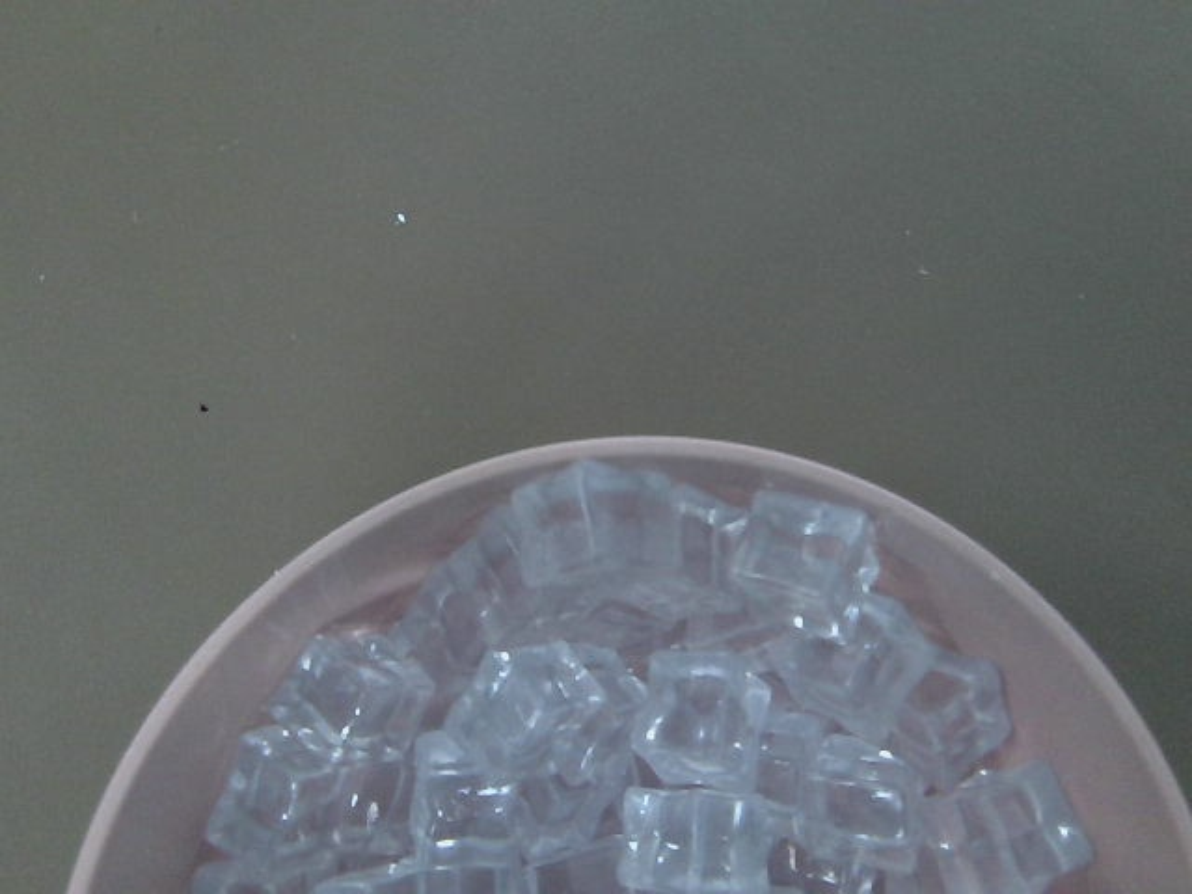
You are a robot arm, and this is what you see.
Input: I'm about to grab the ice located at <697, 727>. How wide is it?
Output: Approximately 2.5 cm.
